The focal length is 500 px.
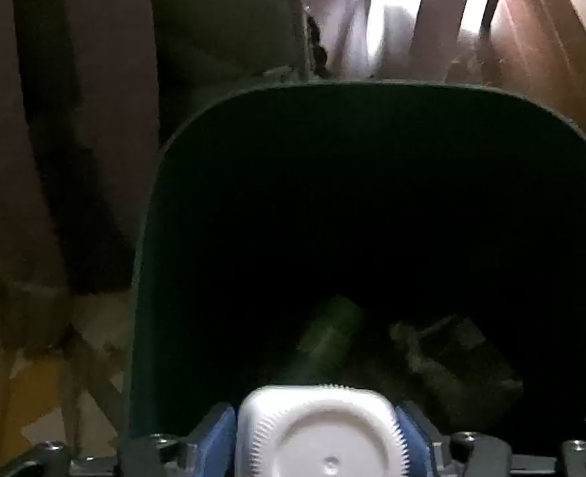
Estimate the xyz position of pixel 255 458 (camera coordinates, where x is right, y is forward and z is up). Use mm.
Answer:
(-8, 98, -46)

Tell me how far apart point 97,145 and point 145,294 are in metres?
0.185

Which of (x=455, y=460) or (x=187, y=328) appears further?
(x=187, y=328)

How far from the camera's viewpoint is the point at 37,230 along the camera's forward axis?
359 mm

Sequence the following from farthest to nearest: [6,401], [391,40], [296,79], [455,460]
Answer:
[391,40] → [6,401] → [296,79] → [455,460]

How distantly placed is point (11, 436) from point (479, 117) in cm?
51.6

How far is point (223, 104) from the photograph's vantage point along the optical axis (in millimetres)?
242

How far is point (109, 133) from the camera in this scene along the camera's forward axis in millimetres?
333

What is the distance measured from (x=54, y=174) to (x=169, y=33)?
14.5cm

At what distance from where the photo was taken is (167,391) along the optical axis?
0.708 feet

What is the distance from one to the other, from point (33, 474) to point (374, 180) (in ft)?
0.823

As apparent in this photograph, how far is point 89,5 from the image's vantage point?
0.266 metres

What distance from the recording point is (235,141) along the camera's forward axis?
10.21 inches

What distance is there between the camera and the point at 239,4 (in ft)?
0.978

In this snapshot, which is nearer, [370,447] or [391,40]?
[370,447]

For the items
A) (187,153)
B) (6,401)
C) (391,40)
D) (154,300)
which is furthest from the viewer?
(391,40)

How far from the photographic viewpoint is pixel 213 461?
105mm

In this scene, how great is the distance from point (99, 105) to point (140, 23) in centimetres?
6.9

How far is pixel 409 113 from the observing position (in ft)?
0.847

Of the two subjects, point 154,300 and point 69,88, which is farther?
point 69,88

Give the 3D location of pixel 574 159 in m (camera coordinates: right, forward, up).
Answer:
(0.146, 0.232, 0.045)

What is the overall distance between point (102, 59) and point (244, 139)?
0.390 ft

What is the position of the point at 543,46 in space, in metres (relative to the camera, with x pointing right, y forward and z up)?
(0.704, 1.239, 0.571)
